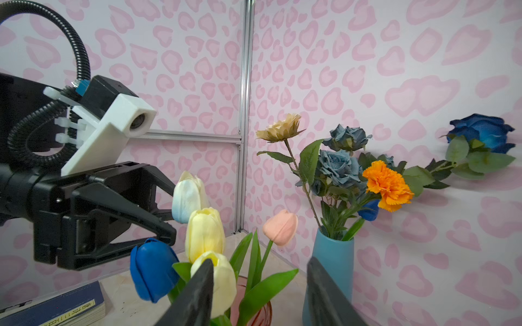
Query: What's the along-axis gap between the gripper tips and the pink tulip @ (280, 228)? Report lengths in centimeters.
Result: 10.0 cm.
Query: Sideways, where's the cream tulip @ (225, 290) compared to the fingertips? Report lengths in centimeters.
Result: Left 2.1 cm.
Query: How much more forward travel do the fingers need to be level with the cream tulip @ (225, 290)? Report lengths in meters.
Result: 0.010 m.
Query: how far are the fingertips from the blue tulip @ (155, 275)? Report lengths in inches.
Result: 3.9 in.
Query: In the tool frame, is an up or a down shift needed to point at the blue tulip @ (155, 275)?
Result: Down.
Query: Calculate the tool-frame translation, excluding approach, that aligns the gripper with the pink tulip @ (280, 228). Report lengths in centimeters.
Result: Right 2.7 cm / down 7.4 cm.
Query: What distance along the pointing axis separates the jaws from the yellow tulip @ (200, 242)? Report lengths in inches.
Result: 1.1 in.
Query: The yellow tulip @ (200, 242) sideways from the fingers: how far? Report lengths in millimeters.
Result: Left 39 mm.
